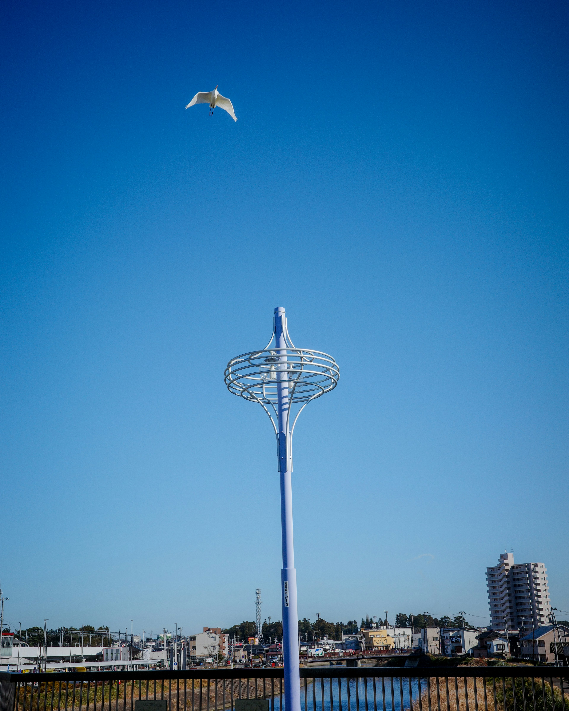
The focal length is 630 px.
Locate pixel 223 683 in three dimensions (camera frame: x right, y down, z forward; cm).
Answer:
(-69, 375, 717)

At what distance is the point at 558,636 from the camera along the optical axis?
49.9 meters

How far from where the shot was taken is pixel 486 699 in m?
6.41

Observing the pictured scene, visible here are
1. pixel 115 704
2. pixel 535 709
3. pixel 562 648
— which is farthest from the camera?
pixel 562 648

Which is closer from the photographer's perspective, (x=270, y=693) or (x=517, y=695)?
(x=270, y=693)

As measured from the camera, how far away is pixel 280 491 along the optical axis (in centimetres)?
768

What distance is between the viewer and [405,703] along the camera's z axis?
9195 mm

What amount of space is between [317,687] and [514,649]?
70423 mm

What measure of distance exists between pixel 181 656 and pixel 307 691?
168ft

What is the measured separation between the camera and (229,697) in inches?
788

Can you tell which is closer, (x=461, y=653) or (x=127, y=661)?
(x=127, y=661)

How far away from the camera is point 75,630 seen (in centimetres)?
7194

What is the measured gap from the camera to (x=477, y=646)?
69875mm

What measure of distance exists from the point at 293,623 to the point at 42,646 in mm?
61836

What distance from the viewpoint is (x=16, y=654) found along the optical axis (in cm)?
5097

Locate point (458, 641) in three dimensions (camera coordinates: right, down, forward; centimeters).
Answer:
(2135, 3517, 7725)

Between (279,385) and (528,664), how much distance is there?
48.4 meters

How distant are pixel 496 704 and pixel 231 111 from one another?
1021 centimetres

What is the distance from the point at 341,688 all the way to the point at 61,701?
543 centimetres

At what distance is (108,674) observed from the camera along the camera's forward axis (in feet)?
23.8

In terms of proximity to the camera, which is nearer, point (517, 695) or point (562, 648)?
point (517, 695)

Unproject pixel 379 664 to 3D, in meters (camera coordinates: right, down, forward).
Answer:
(11.22, 36.45, 74.00)

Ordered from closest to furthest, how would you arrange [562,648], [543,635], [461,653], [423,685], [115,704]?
[115,704], [423,685], [562,648], [543,635], [461,653]
